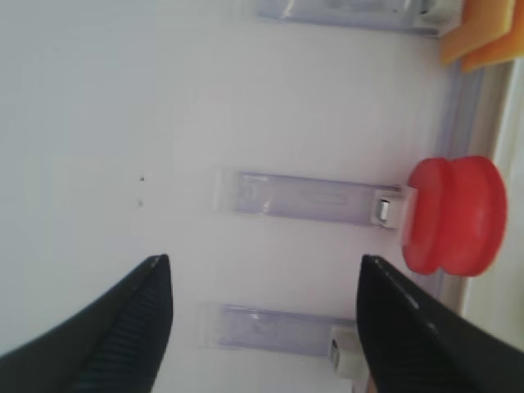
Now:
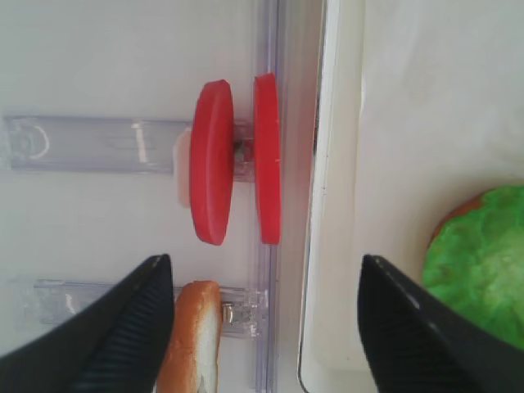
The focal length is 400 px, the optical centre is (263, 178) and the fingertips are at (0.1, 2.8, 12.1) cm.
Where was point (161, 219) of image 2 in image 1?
[347, 260]
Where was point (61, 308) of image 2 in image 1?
[240, 331]
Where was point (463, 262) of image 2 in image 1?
out of view
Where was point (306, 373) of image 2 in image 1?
out of view
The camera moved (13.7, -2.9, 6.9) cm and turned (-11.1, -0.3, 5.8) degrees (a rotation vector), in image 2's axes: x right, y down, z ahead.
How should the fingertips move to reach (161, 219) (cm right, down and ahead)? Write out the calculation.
In image 1: (347, 260)
Lens distortion: small
With the camera's turn undone = (347, 260) rotated by (11.1, 0.3, -5.8) degrees = (351, 173)
Parallax in x = 351 - 161 = 190 px
Pixels from centre = 351 - 263 = 88 px
Depth = (focal length * move right - pixels from centre * move ahead) / parallax = (400 * 13.7 - 88 * 6.9) / 190 = (5480 - 607.2) / 190 = 4872.8 / 190 = 25.6 cm
Right of the camera = (x - centre x) * depth / focal length = (161 - 263) * 25.6 / 400 = -6.5 cm
Down from the camera = (y - centre y) * depth / focal length = (219 - 178) * 25.6 / 400 = 2.6 cm
From the fingertips = (right, down, depth) - fingertips = (-6.5, 2.6, 25.6) - (0.1, 2.8, 12.1) = (-6.6, -0.2, 13.5) cm
Between the fingers? no
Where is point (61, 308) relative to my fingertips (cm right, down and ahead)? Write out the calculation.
In image 1: (240, 331)
Lens distortion: small
With the camera's turn undone = (240, 331) rotated by (11.1, 0.3, -5.8) degrees = (254, 249)
Parallax in x = 254 - 61 = 193 px
Pixels from centre = 254 - 263 = -9 px
Depth = (focal length * move right - pixels from centre * move ahead) / parallax = (400 * 13.7 - (-9) * 6.9) / 193 = (5480 - (-62.1)) / 193 = 5542.1 / 193 = 28.7 cm
Right of the camera ~ -14.3 cm
Down from the camera ~ 9.2 cm
From the fingertips = (right, down, depth) - fingertips = (-14.3, 9.2, 28.7) - (0.1, 2.8, 12.1) = (-14.4, 6.4, 16.6) cm
Between the fingers? no
